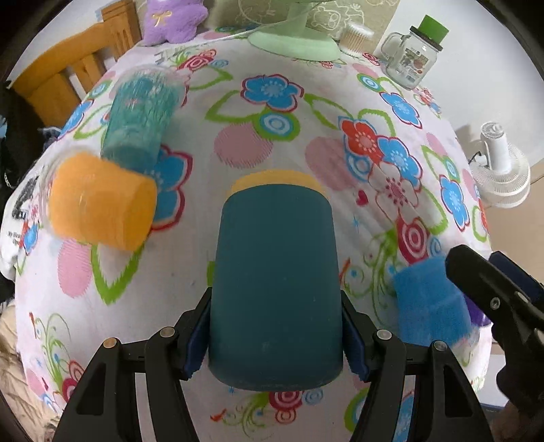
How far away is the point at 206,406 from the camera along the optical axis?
4.57 inches

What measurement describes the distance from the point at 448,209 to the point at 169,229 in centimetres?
31.9

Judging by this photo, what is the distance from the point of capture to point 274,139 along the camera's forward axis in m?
0.185

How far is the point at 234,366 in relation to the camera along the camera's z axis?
0.229 ft

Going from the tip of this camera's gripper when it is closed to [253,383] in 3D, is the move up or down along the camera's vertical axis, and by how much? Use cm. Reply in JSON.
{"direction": "down", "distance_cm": 2.4}

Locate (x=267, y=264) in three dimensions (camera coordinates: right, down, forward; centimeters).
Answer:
(-0.3, 1.1, 8.4)

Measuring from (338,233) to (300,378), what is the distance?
0.407 feet

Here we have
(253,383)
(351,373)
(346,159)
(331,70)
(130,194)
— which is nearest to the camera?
(253,383)

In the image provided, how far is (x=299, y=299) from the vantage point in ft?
0.259

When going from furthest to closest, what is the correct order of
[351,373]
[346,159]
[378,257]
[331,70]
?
1. [331,70]
2. [346,159]
3. [378,257]
4. [351,373]

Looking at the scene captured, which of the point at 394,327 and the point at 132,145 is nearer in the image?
the point at 132,145

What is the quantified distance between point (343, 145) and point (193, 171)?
15.2 centimetres

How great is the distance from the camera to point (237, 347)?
72 mm

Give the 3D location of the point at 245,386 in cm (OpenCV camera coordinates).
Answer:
(-1.2, 6.3, 7.1)

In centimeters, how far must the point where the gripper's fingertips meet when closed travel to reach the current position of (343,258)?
6.8

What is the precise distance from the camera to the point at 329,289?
87 mm

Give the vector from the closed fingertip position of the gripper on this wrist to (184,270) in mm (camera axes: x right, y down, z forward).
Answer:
(-66, -10, 13)

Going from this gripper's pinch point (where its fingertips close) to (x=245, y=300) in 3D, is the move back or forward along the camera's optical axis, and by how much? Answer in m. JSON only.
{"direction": "back", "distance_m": 0.052}

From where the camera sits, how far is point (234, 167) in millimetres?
171

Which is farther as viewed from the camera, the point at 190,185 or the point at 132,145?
the point at 190,185

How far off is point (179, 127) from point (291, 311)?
0.201 m

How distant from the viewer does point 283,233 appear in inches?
3.52

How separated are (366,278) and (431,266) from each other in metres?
0.058

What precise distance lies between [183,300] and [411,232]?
0.718 ft

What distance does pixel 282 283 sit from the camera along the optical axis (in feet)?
0.265

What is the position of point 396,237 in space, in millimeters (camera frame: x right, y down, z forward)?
(118, 1, 177)

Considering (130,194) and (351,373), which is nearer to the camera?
(130,194)
